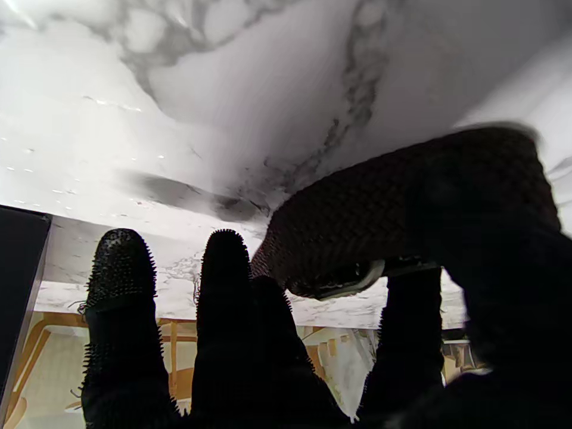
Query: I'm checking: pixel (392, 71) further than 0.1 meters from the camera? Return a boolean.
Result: false
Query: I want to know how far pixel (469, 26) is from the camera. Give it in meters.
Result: I'd estimate 0.069 meters.
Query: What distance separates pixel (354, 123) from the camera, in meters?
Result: Maybe 0.097 meters.
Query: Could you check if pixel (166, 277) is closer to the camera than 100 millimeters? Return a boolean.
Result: false
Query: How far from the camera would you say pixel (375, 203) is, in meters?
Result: Approximately 0.105 meters.
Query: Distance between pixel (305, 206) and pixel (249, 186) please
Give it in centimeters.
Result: Straight line: 2.5 centimeters.
